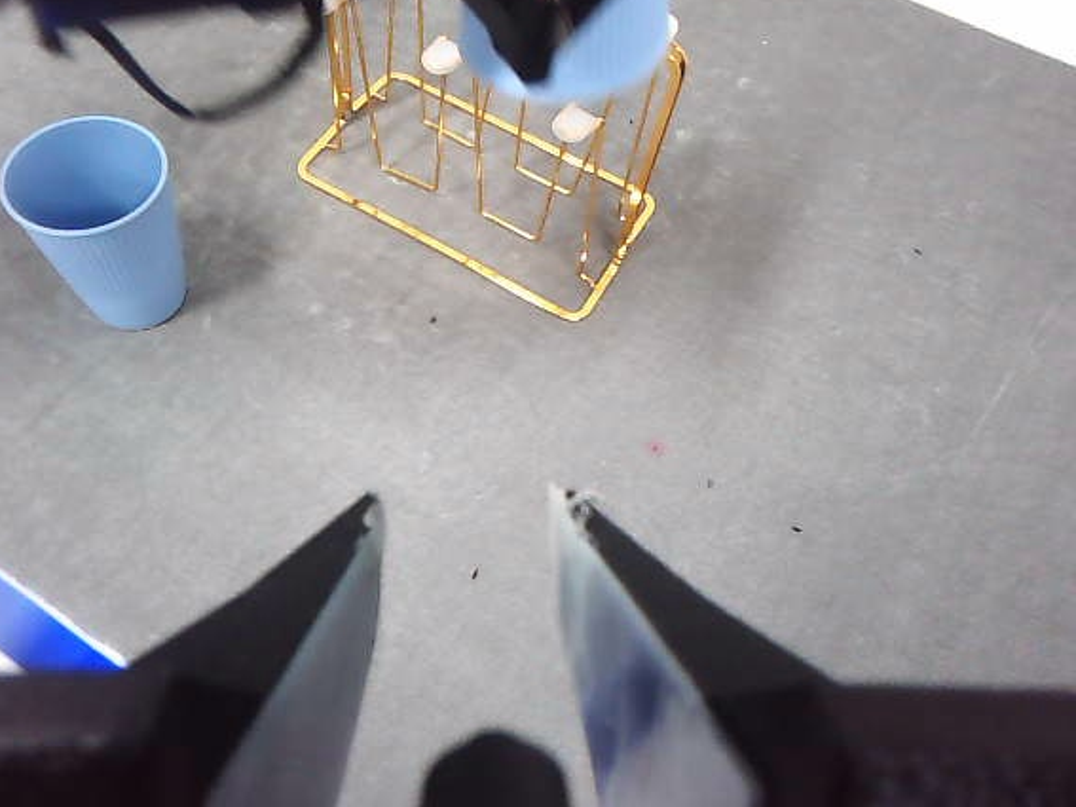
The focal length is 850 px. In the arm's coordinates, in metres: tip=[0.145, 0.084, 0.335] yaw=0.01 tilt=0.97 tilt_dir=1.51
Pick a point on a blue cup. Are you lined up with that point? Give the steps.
Blue cup: at (86, 188)
Going straight down, the gripper lands at: (400, 791)
Error right in the picture ~ -0.200 m
Error up in the picture ~ 0.296 m
Picture right, in the arm's axes = (cos(yaw), sin(yaw)) = (cos(0.01), sin(0.01)) = (1.000, 0.010)
Picture up, in the arm's axes = (-sin(yaw), cos(yaw)) = (-0.010, 1.000)
Move = error right * picture right + error up * picture up = -0.200 * (1.000, 0.010) + 0.296 * (-0.010, 1.000) = (-0.203, 0.294) m
Target = tip + move = (0.145, 0.084) + (-0.203, 0.294) = (-0.058, 0.378) m
Distance to move = sqrt((-0.203)**2 + 0.294**2) = 0.357 m
Lined up (within 0.02 m)? 0.357 >= 0.02, so no
